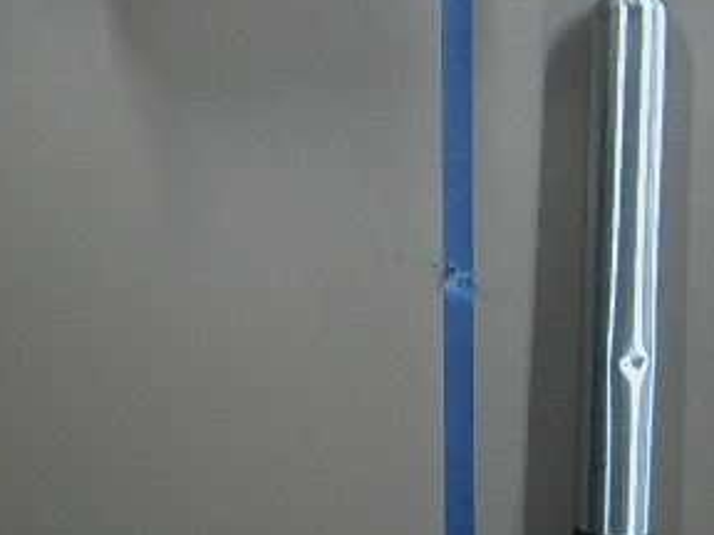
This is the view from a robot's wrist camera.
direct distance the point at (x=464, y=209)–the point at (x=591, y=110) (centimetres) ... 5.1
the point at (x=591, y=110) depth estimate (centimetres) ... 37.4
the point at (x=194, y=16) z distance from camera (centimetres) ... 37.5
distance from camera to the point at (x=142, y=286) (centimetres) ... 38.2
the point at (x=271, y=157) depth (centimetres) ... 38.0
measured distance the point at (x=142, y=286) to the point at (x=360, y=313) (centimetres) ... 7.3
